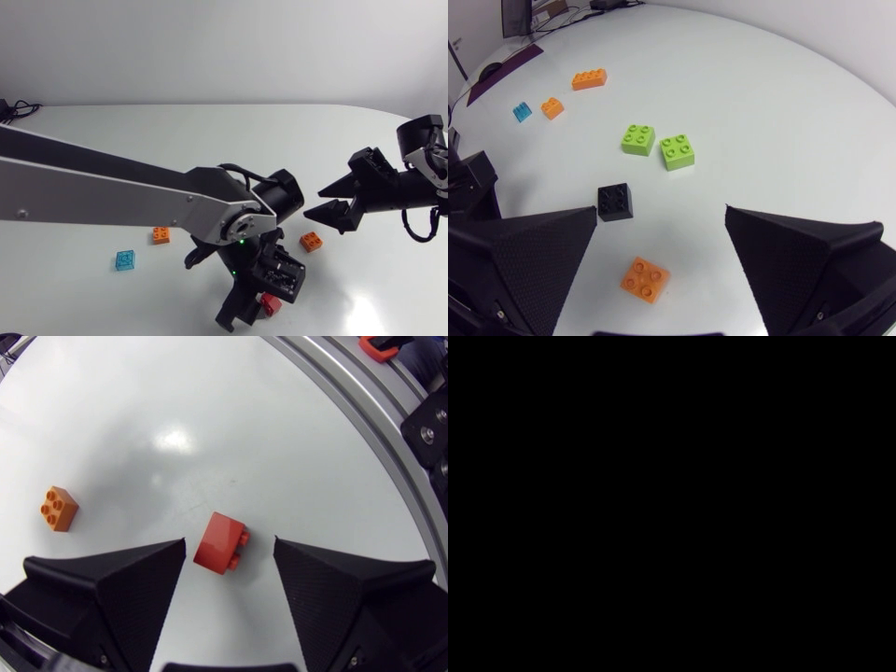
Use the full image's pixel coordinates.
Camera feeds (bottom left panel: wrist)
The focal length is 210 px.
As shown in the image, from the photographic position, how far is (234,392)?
0.531 feet

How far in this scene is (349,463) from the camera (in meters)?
0.14

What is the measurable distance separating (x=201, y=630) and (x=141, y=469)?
13.4 centimetres

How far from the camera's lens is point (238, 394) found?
161 millimetres

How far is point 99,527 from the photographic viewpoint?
160 millimetres

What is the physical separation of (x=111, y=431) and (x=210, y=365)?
0.11 m

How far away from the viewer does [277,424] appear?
0.504 ft

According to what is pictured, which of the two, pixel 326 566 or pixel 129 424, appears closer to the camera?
pixel 326 566

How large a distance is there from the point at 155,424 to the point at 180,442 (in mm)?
32

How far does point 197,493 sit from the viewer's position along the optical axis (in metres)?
0.15

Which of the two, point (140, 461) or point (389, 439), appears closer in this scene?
point (389, 439)

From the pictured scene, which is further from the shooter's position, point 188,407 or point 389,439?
point 188,407

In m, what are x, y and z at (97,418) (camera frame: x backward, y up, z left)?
(-0.178, 0.085, 0.132)

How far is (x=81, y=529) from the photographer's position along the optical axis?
0.16m

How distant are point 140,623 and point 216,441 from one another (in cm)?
13.2

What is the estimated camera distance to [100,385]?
7.32 inches

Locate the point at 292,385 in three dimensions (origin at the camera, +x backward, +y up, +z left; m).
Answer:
(-0.157, 0.102, -0.060)
